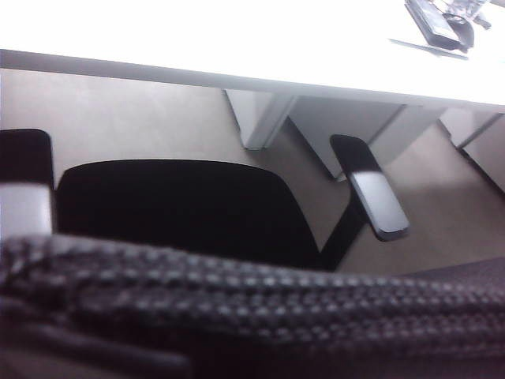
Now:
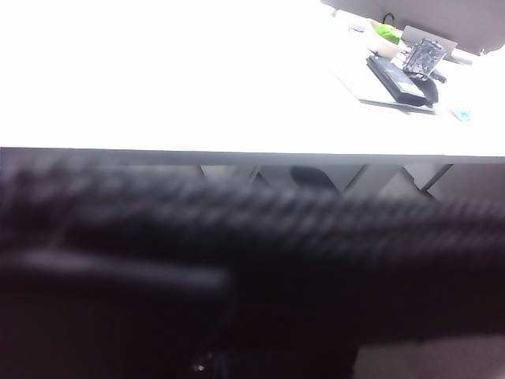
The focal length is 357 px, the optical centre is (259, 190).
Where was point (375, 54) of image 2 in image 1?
out of view
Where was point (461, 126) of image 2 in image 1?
[495, 74]
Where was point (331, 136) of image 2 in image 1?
[351, 72]
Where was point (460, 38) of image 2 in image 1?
out of view
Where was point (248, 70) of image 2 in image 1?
[276, 3]
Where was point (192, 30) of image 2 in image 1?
out of view
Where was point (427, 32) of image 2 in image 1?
out of view
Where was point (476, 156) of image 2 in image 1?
[503, 104]
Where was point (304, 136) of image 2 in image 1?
[323, 70]
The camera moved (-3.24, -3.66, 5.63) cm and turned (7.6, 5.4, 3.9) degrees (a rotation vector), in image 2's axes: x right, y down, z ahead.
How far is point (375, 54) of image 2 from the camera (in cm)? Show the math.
In image 1: out of view, so can't triangulate
Estimated depth ~ 107.9 cm
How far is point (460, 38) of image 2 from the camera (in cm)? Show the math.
In image 1: out of view, so can't triangulate
Estimated depth ~ 137.6 cm
